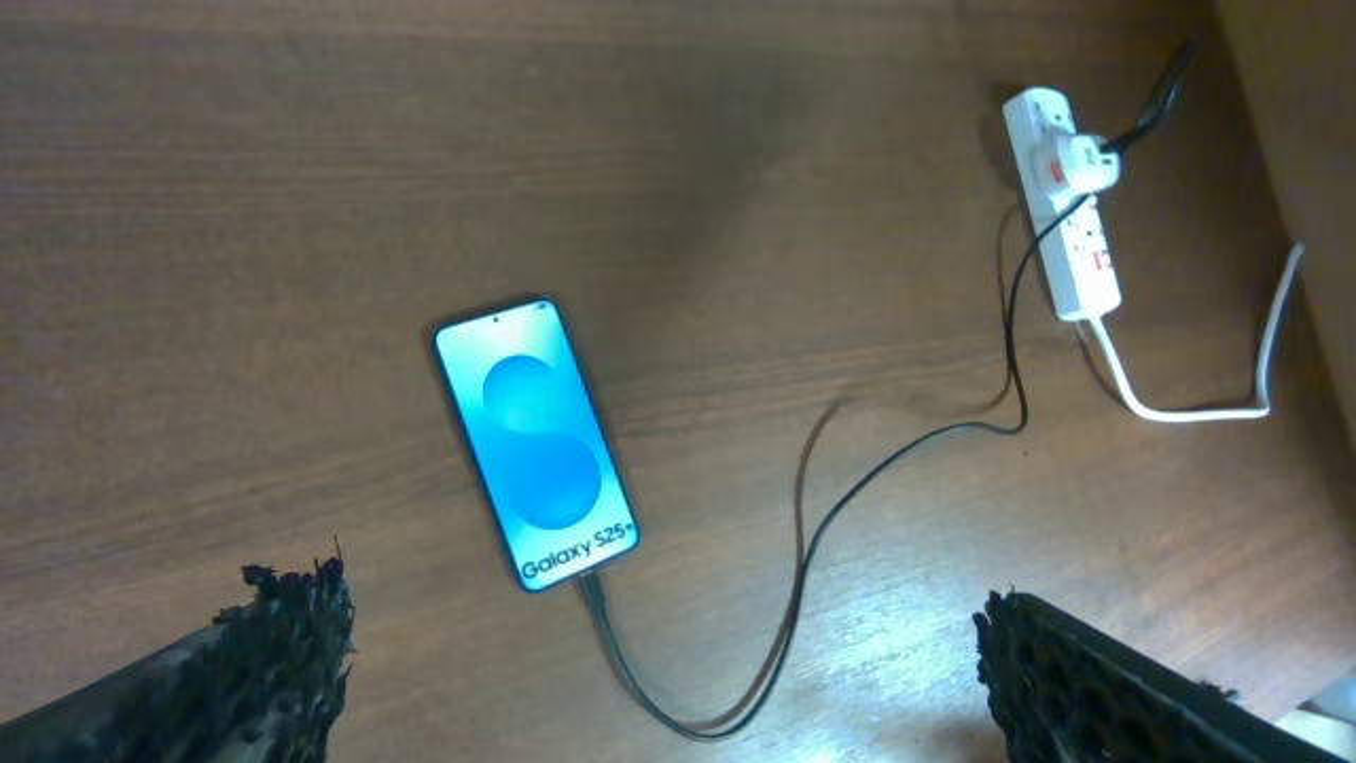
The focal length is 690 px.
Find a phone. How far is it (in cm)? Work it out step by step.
Location: (505, 352)
Edges: (490, 313), (584, 569)
Span in the image = √((584 − 490)² + (569 − 313)²) = 273 px
Real span ≈ 15.8 cm
Distance = focal length × real span ÷ span in the image = 690 × 15.8 ÷ 273 = 39.9 cm
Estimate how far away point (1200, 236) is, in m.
0.718
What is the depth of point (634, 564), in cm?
41.6
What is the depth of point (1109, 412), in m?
0.613
